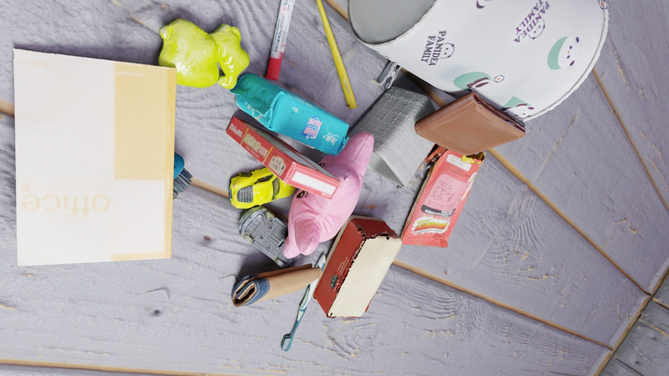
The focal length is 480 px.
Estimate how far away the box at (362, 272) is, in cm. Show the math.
Opposite edges: (381, 219), (328, 317)
True span ≈ 18.2 cm
Span in the image = sqrt((381 - 328)^2 + (317 - 219)^2) = 111 px
Depth = focal length * true span / span in the image = 480 * 18.2 / 111 = 78.7 cm
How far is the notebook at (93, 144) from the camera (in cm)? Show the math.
Opposite edges: (93, 59), (93, 262)
True span ≈ 20.5 cm
Span in the image = 262 - 59 = 203 px
Depth = focal length * true span / span in the image = 480 * 20.5 / 203 = 48.5 cm
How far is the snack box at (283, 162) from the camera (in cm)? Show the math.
Opposite edges: (228, 123), (333, 195)
True span ≈ 15.0 cm
Span in the image = sqrt((333 - 228)^2 + (195 - 123)^2) = 127 px
Depth = focal length * true span / span in the image = 480 * 15.0 / 127 = 56.7 cm
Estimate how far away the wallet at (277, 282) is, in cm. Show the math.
Opposite edges: (232, 295), (321, 270)
True span ≈ 13.8 cm
Span in the image = sqrt((321 - 232)^2 + (295 - 270)^2) = 92 px
Depth = focal length * true span / span in the image = 480 * 13.8 / 92 = 72.0 cm
